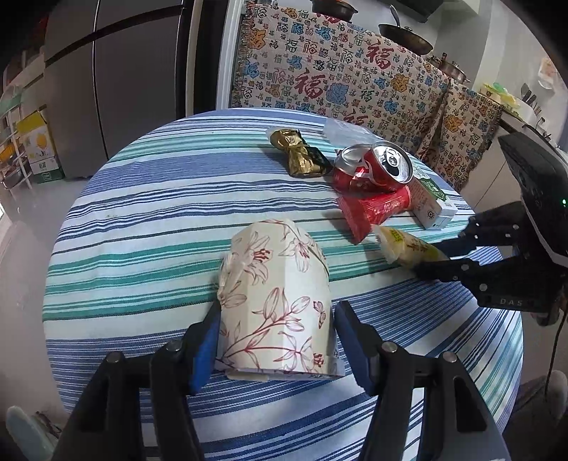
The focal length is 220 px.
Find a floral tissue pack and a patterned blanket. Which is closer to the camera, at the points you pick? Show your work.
Floral tissue pack: pixel (277, 332), depth: about 8.6 cm
Patterned blanket: pixel (306, 61), depth: about 58.3 cm
Comparison: 8.6 < 58.3
Answer: floral tissue pack
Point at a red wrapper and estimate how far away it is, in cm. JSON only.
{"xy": [365, 212], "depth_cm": 18.1}
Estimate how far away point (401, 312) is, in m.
0.14
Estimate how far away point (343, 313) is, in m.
0.10
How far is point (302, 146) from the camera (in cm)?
23.7
